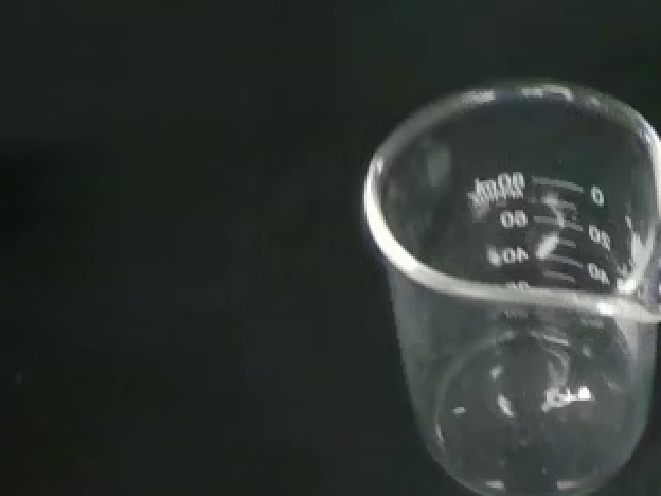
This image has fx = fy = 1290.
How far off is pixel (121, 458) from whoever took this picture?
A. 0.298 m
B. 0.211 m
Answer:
A.
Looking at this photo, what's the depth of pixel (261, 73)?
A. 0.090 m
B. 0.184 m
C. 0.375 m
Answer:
C.
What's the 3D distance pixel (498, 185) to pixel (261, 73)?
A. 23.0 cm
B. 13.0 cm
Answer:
B.
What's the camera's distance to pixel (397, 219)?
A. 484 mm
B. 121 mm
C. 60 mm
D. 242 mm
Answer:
D.
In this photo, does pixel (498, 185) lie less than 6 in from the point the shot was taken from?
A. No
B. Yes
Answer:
A.
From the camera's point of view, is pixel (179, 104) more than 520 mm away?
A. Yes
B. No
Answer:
B.
